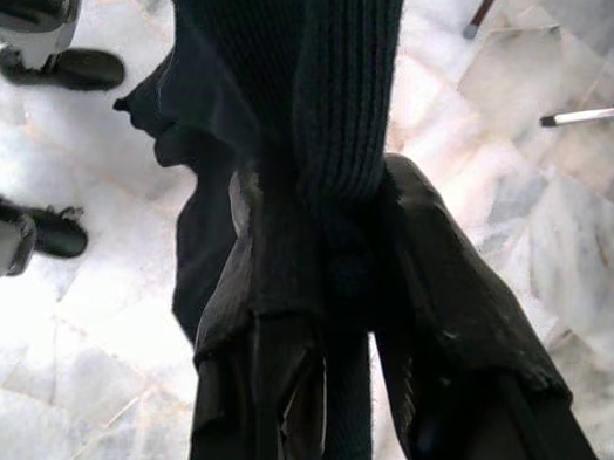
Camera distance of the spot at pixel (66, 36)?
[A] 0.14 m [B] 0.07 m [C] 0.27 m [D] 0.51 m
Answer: D
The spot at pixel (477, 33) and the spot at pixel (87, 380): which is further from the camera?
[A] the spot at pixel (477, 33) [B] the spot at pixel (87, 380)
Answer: A
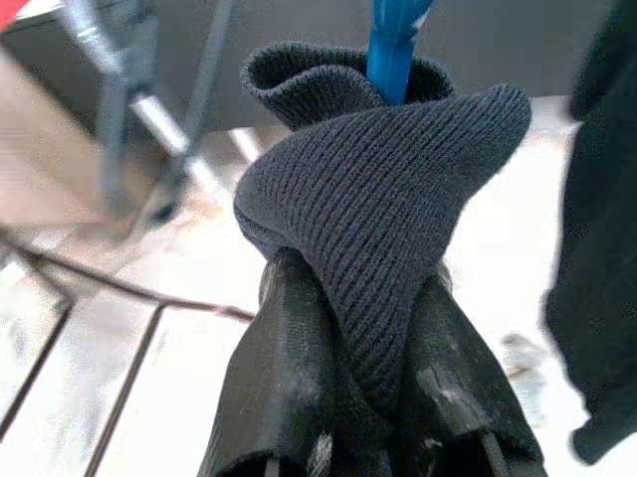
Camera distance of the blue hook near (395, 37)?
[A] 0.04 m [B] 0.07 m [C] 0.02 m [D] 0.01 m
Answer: B
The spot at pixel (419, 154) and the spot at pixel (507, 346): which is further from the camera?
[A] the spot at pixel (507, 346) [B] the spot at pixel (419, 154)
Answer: A
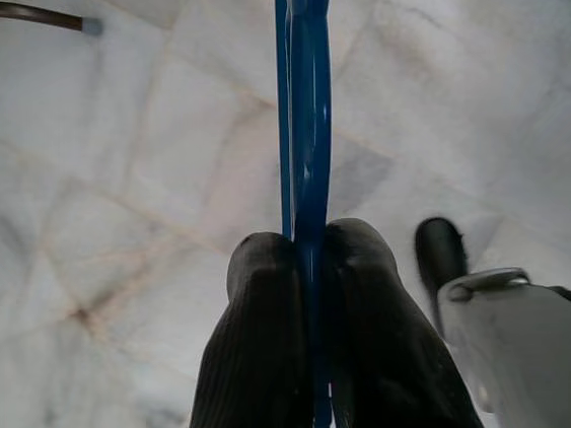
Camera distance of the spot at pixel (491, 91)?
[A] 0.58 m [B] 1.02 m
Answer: A
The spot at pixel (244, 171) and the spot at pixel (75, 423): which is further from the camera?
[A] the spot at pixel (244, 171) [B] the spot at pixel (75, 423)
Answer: B
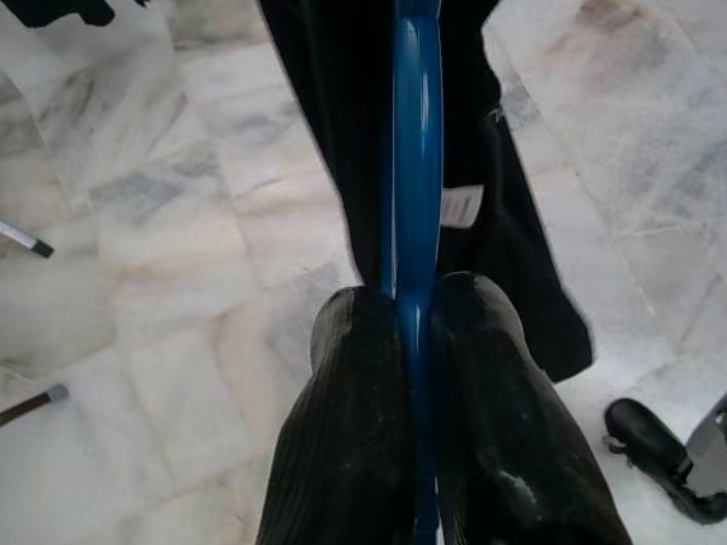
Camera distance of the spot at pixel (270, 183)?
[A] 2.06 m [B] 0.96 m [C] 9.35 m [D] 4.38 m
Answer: B
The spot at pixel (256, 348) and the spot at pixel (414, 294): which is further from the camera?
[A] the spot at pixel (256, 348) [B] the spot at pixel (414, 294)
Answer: A
